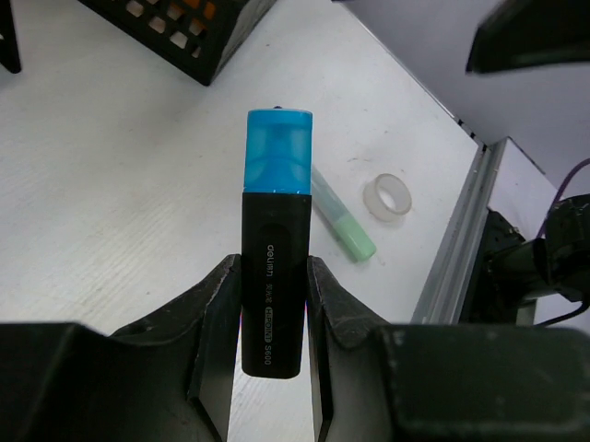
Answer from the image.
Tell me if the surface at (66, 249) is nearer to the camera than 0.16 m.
nope
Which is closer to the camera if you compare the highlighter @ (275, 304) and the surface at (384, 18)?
the highlighter @ (275, 304)
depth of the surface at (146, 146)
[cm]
28.7 cm
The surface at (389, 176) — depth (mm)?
390 mm
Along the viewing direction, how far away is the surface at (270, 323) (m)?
0.138 m
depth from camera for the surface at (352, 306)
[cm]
9.2 cm
